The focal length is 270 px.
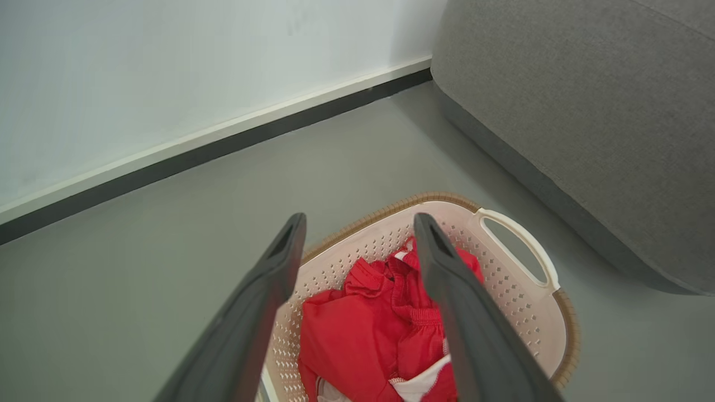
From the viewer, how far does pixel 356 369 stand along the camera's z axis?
29.7 cm

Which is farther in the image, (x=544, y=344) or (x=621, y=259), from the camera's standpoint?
(x=621, y=259)

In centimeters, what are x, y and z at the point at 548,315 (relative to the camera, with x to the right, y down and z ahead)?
(20.1, 10.8, 27.9)

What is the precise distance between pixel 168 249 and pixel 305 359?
30.6 centimetres

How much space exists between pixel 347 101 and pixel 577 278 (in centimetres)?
55.6

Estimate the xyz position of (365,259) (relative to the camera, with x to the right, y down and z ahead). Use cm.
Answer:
(0.8, 6.2, 36.9)

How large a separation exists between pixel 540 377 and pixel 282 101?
1.878 ft

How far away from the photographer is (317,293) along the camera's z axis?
1.147ft

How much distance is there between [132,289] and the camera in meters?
0.40

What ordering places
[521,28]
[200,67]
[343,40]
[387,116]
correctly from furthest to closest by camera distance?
[387,116] > [343,40] > [200,67] > [521,28]

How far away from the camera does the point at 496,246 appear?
0.32 metres

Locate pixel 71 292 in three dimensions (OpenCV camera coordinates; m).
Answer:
(-0.450, 0.123, 0.392)

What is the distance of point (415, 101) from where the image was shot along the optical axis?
2.125 feet

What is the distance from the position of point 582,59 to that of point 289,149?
49.1cm

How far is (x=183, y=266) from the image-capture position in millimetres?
427

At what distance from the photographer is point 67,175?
41.4 cm

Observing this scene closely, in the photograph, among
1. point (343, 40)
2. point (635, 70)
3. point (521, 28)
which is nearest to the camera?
point (635, 70)

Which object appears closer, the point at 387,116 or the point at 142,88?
the point at 142,88

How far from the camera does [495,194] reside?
0.51 meters

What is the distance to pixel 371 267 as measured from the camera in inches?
14.08

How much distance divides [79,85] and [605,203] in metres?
0.73

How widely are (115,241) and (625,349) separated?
0.83 m
